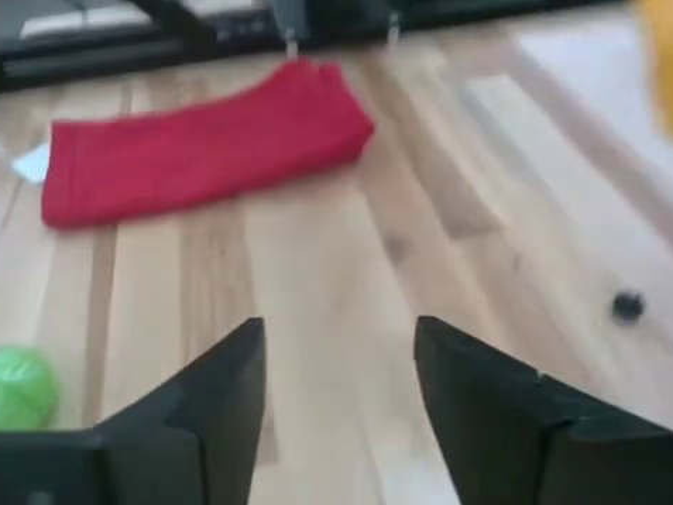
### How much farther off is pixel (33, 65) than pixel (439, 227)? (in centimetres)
Approximately 11.5 cm.

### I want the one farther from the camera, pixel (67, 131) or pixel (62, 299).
It's pixel (67, 131).

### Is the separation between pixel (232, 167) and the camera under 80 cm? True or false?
true

